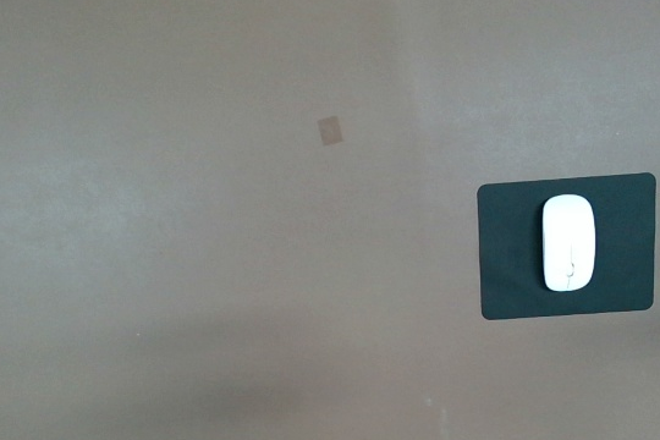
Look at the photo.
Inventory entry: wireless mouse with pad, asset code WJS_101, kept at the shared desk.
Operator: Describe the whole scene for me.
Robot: The photo looks down on a mostly empty brownish-grey surface. On the right, a white computer mouse rests on a dark rectangular pad with rounded corners. A small brown patch and a few faint marks show on the rest of the surface.
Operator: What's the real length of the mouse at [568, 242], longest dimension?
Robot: 11 cm
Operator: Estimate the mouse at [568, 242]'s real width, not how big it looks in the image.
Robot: 6 cm
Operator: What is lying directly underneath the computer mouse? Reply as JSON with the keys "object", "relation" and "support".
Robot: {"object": "computer mouse", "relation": "on", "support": "dark mouse pad"}
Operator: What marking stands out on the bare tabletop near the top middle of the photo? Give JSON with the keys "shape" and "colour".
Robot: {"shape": "small square-like patch", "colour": "darker brown"}
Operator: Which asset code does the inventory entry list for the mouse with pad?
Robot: The asset code listed is WJS_101.
